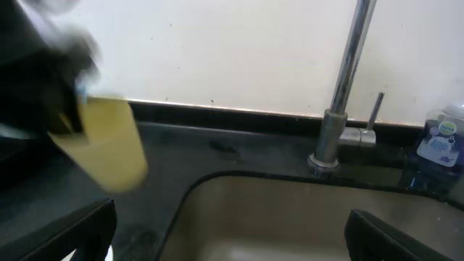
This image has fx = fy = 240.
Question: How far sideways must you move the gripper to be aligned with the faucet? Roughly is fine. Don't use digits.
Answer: seventeen centimetres to the right

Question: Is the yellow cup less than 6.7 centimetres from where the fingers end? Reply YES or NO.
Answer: NO

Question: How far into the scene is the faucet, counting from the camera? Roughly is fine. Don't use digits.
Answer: thirty-eight centimetres

